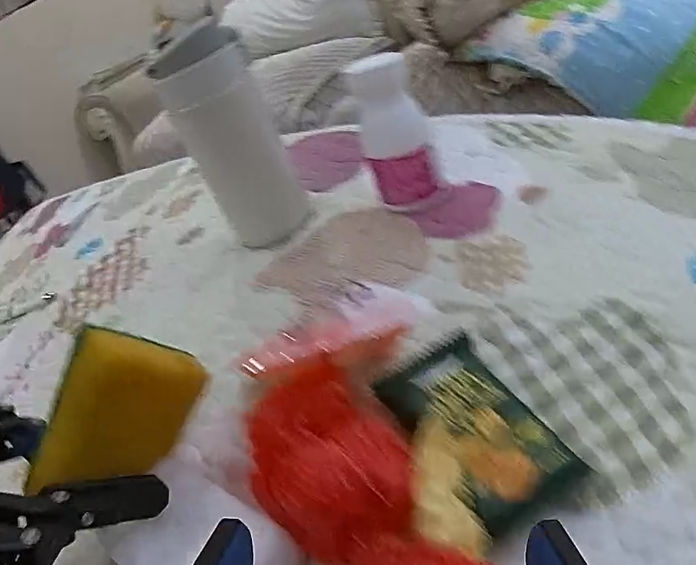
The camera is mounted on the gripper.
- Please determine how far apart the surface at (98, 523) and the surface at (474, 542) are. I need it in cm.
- 14 centimeters
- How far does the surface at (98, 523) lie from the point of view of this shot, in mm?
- 156 millimeters
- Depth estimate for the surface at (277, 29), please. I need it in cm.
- 155 centimeters
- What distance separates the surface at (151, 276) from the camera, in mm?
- 405 millimeters
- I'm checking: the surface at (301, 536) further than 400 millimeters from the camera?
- no
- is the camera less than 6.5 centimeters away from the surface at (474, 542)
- no
